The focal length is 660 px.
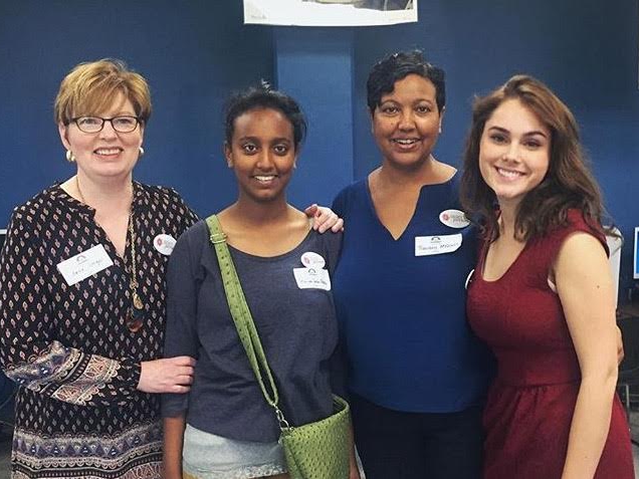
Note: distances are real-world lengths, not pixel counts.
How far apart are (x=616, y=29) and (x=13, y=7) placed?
145 inches

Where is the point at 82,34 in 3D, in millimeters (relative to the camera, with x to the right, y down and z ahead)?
(-1381, -1196, 3810)

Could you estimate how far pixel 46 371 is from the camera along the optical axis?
4.65ft

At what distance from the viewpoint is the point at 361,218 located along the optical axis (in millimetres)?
1666

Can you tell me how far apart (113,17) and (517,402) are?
3.32 metres

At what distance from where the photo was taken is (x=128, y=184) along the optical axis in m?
1.59

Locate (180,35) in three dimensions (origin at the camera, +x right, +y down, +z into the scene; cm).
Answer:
(-83, -121, 388)

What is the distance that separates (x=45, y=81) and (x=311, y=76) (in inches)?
62.9

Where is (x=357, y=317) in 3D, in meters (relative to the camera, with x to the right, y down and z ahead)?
(0.09, 0.19, 1.59)

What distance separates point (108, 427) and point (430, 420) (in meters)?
0.76

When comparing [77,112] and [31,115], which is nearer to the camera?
[77,112]

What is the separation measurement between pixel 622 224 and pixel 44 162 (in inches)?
145

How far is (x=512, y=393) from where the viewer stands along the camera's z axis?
4.86ft

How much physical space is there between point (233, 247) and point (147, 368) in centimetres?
33

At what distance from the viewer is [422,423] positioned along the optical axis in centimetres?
159

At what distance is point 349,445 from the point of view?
1.57 metres

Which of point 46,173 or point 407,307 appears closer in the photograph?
point 407,307

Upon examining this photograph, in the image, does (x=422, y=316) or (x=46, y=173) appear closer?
(x=422, y=316)

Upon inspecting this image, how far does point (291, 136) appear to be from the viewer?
5.10 feet

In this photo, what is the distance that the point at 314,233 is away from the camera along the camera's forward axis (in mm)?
1601

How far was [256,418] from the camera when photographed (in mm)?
1439
